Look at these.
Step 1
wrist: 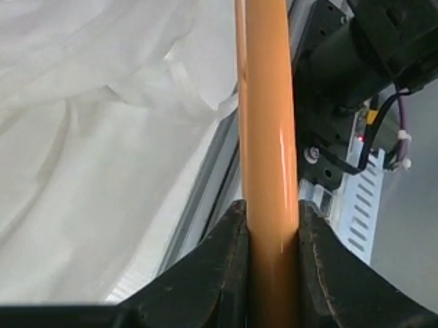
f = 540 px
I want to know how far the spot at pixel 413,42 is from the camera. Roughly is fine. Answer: 35 centimeters
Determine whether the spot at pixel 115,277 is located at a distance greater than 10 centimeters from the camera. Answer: yes
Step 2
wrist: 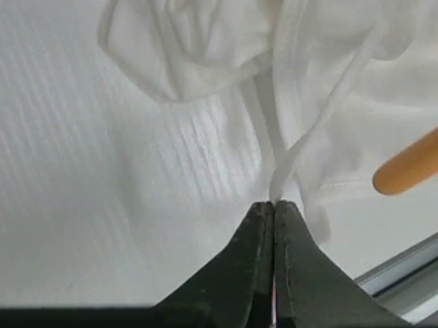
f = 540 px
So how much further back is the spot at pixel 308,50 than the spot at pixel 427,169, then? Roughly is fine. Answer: 2 centimeters
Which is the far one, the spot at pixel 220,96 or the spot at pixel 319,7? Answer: the spot at pixel 220,96
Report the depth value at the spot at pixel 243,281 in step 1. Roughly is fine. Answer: 10 centimeters
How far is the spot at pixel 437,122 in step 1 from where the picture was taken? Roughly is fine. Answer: 56 centimeters
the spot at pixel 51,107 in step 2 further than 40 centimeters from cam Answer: no
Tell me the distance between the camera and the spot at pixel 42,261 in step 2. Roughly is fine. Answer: 19 centimeters
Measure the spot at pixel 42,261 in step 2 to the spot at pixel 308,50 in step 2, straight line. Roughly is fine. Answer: 11 centimeters
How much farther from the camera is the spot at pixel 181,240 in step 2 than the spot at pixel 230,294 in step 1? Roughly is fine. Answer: 12 centimeters
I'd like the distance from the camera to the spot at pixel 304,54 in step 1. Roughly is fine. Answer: 46 centimeters
